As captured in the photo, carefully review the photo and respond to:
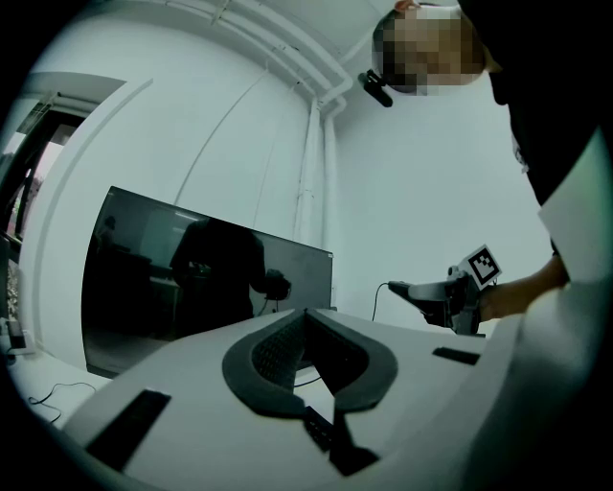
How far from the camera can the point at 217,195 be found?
1.601 feet

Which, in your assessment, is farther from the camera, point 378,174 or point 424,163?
point 378,174

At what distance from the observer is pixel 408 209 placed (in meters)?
0.727

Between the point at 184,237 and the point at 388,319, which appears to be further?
the point at 388,319

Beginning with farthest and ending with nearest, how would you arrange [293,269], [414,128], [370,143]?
1. [370,143]
2. [414,128]
3. [293,269]

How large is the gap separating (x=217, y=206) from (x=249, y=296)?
378mm

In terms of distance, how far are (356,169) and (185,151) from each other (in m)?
1.136

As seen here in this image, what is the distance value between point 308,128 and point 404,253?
1086 mm

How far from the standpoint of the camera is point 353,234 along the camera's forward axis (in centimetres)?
96.4

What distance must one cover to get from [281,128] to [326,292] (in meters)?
0.973

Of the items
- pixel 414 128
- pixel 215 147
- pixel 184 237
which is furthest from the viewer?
pixel 414 128

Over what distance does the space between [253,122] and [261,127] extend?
56 millimetres

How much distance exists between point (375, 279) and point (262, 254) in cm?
70.2

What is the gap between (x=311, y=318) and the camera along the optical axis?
0.095 m

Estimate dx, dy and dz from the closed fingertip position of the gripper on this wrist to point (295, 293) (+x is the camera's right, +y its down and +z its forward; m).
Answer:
(-0.036, 0.084, 0.264)

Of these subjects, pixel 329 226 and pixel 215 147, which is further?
pixel 329 226

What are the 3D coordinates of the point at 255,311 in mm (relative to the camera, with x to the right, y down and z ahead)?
(-114, 154, 297)

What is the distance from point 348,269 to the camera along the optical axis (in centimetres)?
92.7

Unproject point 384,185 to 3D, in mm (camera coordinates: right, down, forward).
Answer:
(534, -390, 871)

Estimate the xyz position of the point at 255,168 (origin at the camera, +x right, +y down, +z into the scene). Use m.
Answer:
(-0.239, -0.352, 0.615)

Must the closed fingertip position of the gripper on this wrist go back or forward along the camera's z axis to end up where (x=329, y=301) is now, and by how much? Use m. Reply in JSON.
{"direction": "forward", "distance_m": 0.343}

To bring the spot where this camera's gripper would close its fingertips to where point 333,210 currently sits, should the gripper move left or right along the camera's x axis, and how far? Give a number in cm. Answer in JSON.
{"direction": "right", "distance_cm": 16.1}

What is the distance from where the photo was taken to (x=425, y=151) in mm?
678

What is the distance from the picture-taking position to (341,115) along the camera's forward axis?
1399 millimetres

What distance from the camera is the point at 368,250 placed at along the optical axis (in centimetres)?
86.1

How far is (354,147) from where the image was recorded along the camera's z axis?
1.139 meters

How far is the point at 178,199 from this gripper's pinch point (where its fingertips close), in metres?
0.559
